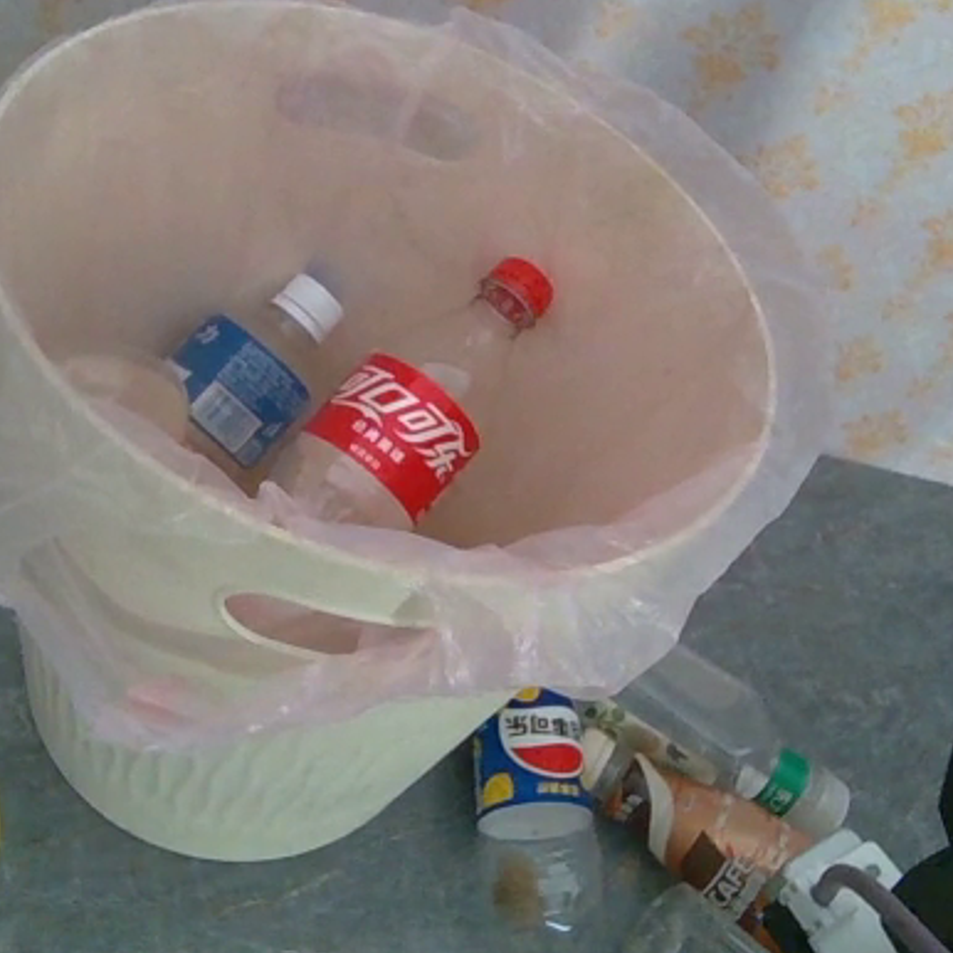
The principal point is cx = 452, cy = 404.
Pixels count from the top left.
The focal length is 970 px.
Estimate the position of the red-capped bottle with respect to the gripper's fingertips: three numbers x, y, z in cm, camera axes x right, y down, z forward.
(-2.5, -2.1, 28.3)
